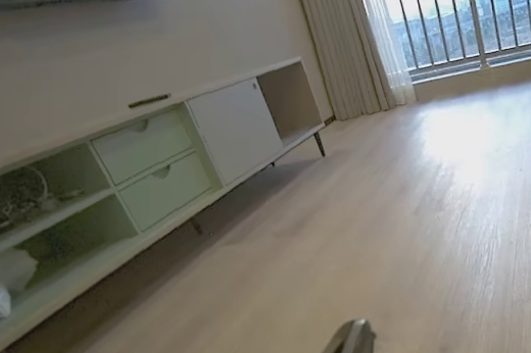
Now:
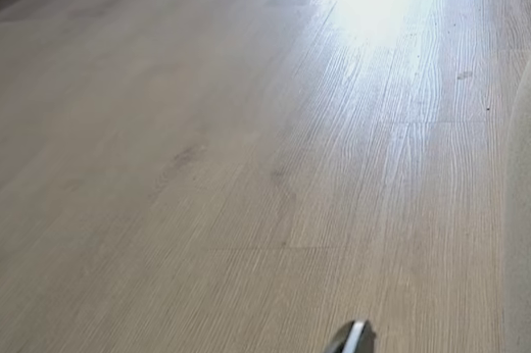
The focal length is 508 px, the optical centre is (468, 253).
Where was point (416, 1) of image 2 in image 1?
[526, 196]
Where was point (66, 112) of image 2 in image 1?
[286, 312]
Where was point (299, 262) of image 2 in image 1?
out of view
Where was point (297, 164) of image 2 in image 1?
[457, 340]
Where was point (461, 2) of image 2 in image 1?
out of view
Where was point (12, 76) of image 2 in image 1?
[242, 287]
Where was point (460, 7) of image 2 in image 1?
out of view
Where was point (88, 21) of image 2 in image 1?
[287, 240]
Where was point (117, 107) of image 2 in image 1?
[320, 305]
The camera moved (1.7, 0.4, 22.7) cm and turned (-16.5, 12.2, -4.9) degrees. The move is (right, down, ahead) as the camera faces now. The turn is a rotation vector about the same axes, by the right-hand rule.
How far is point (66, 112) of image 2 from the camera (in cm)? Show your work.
In image 1: (286, 312)
Lens distortion: too large to triangulate
Depth by eye: about 90.3 cm
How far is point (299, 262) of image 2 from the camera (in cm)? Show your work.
In image 1: out of view, so can't triangulate
Depth by eye: about 60.4 cm
